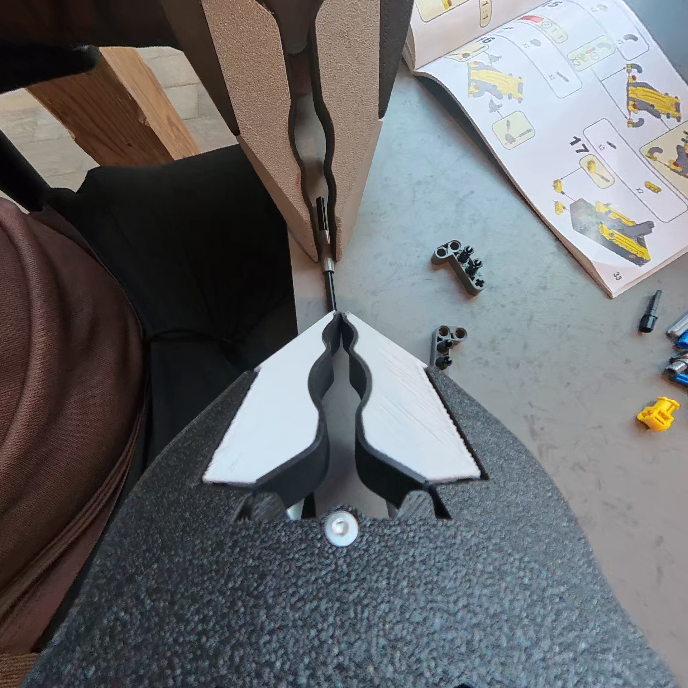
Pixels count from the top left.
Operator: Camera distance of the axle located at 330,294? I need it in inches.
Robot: 6.0
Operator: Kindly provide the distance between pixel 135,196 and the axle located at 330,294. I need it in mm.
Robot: 286
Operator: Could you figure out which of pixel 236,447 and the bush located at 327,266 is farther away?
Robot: bush located at 327,266
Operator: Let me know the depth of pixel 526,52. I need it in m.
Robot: 0.175
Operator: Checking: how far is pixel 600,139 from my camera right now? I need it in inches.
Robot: 6.6
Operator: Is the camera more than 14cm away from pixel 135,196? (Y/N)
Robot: Y.
